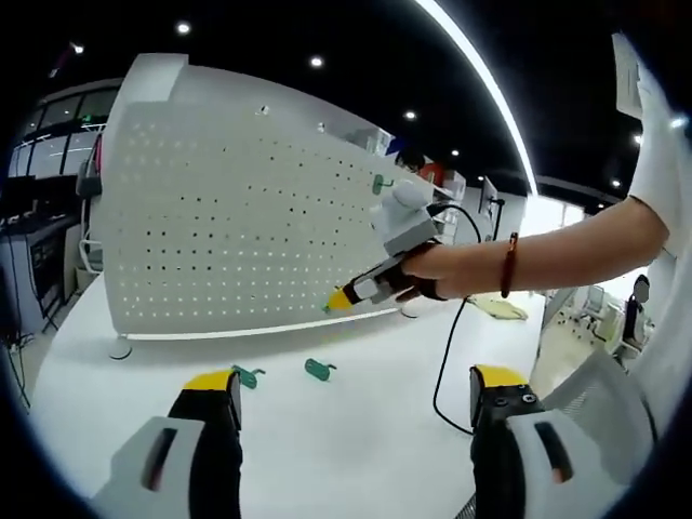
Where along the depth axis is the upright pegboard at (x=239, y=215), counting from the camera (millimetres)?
316

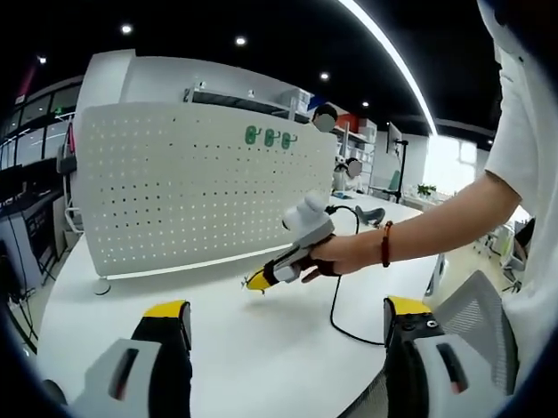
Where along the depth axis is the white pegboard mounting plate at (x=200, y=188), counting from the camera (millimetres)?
379

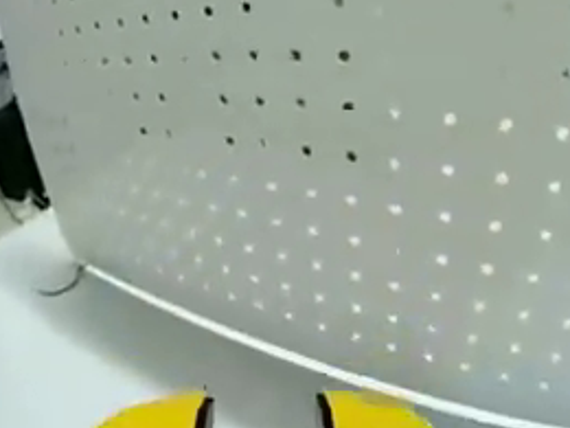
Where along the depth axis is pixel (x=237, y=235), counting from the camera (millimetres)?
309

